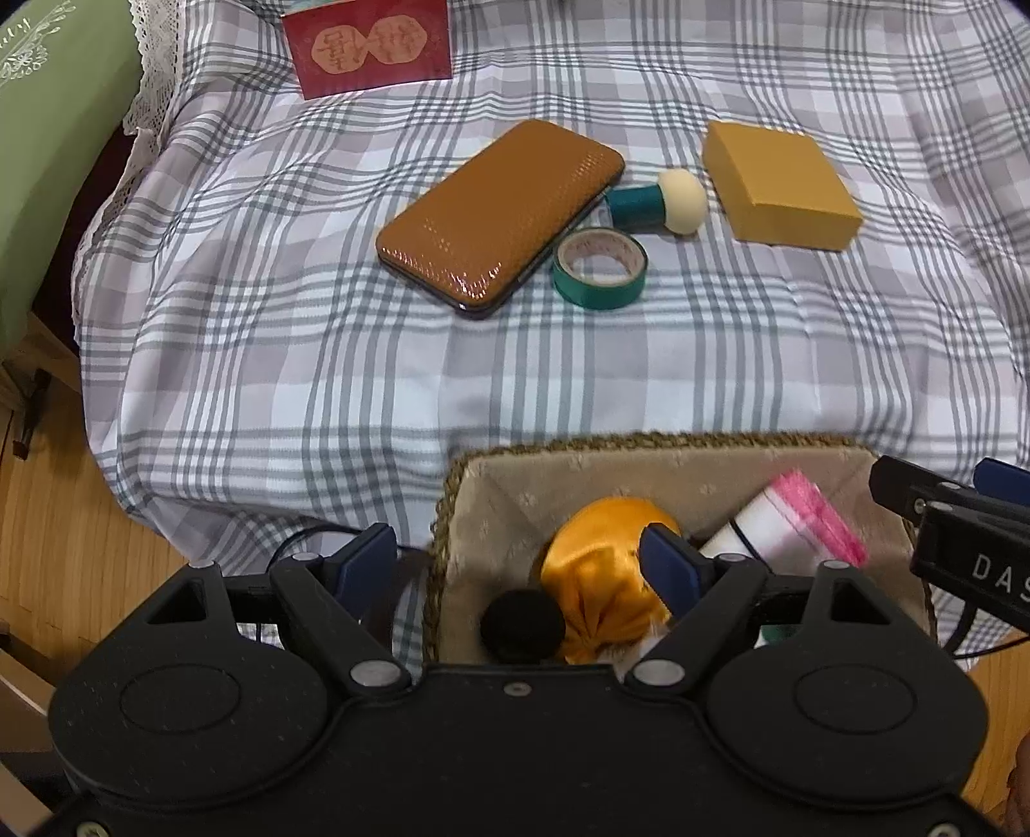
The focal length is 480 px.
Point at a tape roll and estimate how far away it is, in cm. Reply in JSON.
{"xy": [588, 242], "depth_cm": 24.0}
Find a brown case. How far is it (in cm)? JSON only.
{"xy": [481, 230], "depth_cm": 23.3}
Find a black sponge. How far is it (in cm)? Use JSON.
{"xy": [523, 623], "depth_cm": 20.0}
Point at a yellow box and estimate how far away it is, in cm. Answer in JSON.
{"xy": [781, 193], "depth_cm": 22.5}
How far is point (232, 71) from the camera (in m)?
0.28
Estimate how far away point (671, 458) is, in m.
0.21
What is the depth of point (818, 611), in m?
0.07
